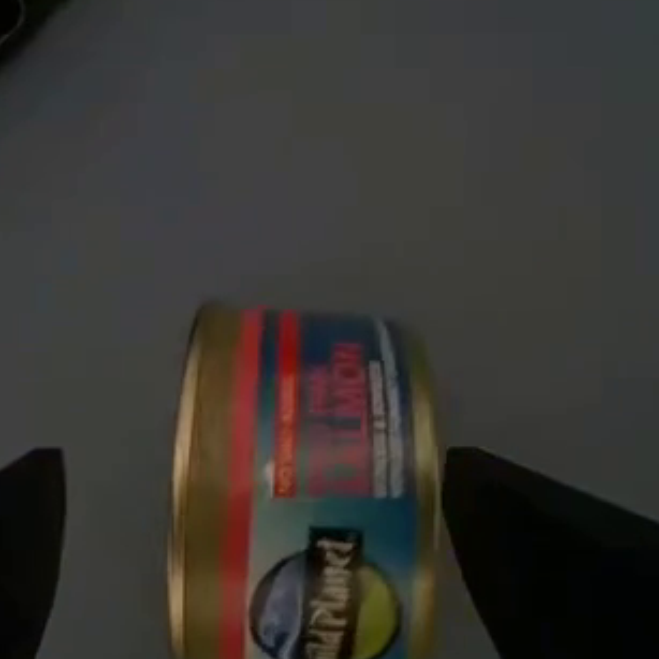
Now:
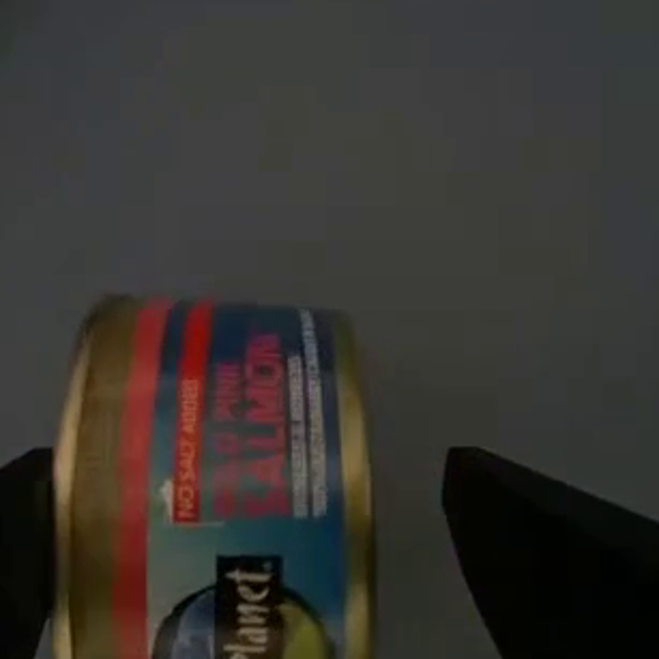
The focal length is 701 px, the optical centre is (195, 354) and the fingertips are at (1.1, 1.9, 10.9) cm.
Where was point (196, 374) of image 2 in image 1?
[291, 374]
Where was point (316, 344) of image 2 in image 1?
[392, 352]
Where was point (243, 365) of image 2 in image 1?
[331, 368]
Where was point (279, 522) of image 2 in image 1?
[362, 500]
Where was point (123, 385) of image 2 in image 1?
[229, 381]
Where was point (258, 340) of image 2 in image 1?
[342, 346]
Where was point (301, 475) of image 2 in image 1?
[382, 462]
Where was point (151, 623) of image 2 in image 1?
[251, 580]
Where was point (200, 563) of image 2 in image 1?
[295, 532]
